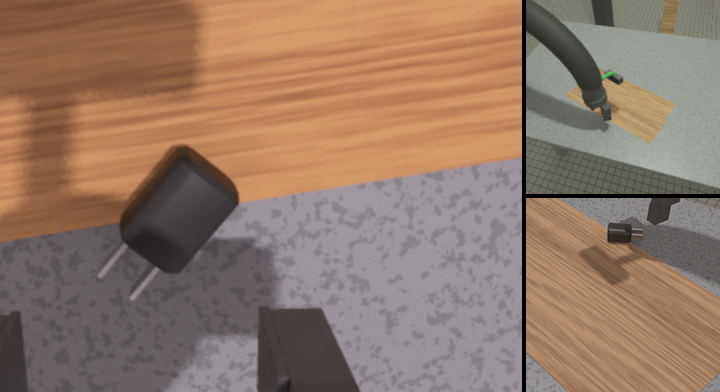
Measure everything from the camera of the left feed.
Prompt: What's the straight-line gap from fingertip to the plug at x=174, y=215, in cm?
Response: Approx. 4 centimetres.

